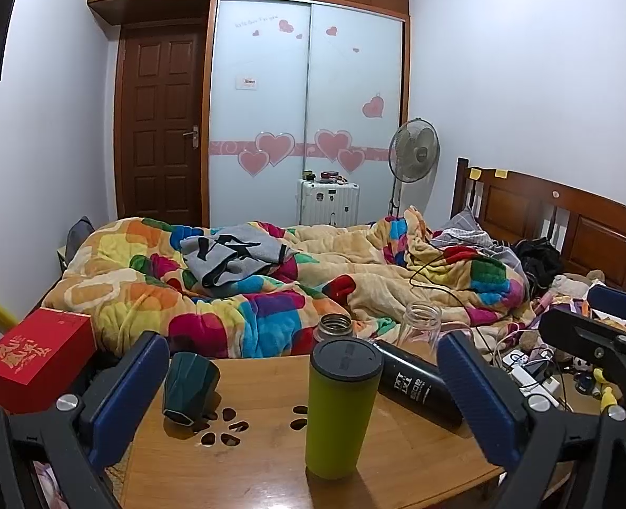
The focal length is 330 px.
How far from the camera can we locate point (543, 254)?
3.459 ft

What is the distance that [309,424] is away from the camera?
298mm

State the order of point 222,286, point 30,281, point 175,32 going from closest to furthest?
point 222,286 < point 30,281 < point 175,32

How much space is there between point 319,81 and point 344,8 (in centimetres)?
68.4

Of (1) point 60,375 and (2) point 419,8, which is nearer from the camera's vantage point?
(1) point 60,375

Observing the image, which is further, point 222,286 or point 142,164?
point 142,164

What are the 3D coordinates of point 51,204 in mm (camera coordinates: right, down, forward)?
(-1661, -300, 1546)

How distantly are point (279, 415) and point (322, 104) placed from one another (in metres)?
2.28

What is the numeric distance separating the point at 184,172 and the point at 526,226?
8.870ft

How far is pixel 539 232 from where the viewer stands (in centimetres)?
129.3

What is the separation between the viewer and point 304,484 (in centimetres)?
31.3

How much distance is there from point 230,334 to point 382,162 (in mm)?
2156

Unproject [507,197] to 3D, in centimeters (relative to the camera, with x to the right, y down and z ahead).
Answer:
(102.4, -28.7, 146.2)

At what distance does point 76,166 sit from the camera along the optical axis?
1892 mm

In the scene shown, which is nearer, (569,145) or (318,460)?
(318,460)

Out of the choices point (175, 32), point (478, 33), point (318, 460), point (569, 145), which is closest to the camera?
point (318, 460)

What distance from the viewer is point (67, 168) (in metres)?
1.74

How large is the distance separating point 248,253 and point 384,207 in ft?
6.01

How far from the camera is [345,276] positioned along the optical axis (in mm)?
943

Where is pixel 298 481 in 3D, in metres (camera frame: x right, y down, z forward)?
(-0.015, 0.270, 0.317)

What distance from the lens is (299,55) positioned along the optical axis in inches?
81.84

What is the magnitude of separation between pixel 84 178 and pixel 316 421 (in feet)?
8.63

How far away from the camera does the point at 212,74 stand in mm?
1991
